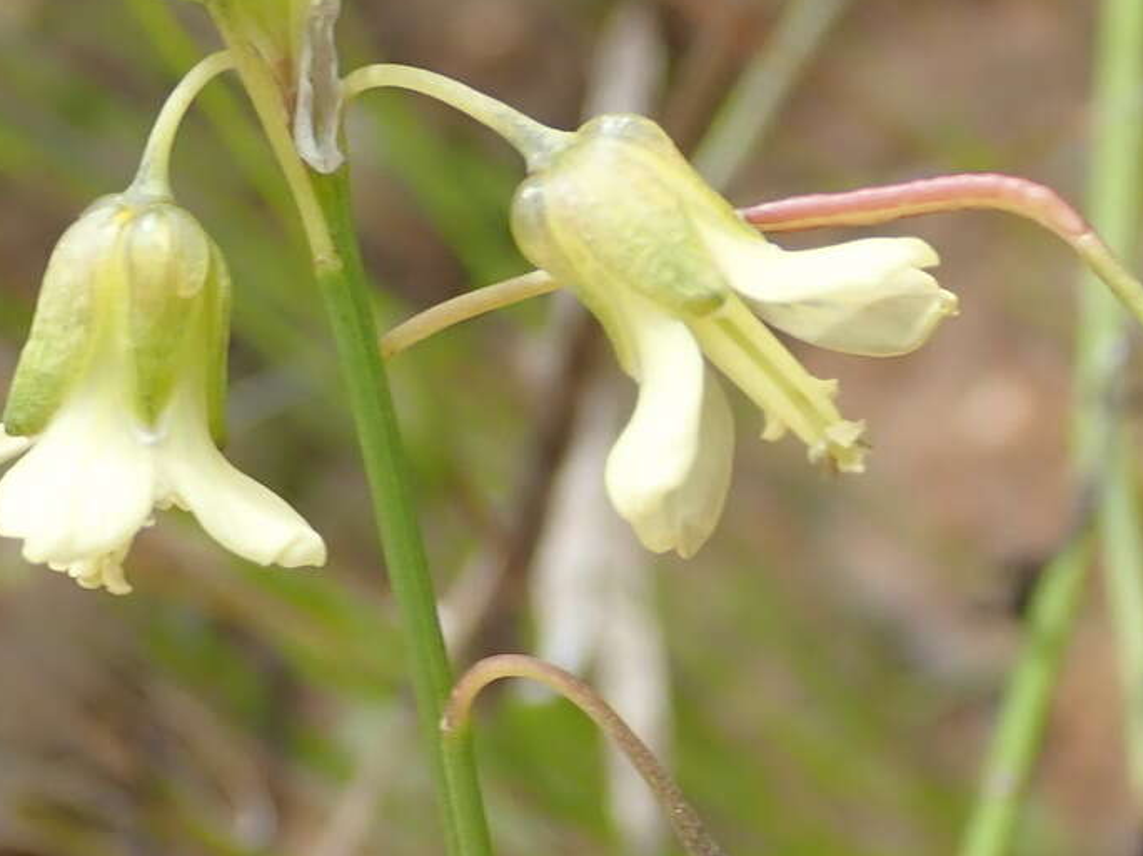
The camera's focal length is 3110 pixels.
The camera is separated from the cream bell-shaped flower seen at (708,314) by 4 inches.
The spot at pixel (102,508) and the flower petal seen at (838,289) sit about 1 inch from each other.
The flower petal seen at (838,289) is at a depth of 4 inches.
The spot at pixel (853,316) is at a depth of 4 inches.
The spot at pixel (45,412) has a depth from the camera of 4 inches.
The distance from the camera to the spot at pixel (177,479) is 4 inches.
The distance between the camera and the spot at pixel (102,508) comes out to 4 inches.
